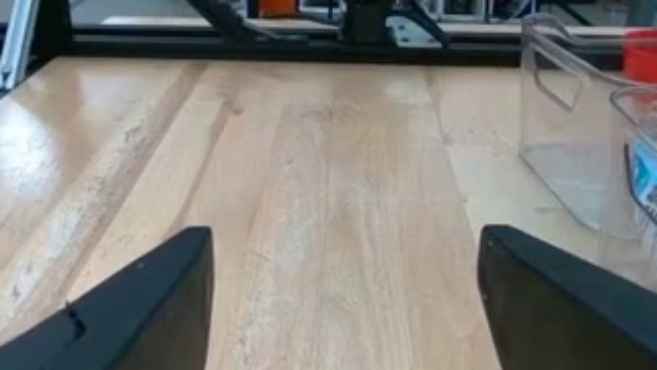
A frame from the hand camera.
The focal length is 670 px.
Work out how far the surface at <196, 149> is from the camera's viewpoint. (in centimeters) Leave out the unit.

53.3

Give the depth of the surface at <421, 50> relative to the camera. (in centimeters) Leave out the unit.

73.0

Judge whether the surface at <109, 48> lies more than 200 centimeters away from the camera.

no

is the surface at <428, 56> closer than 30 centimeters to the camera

no

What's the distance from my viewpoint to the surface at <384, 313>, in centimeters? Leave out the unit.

36.0

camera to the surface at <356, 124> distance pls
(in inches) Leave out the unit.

23.0

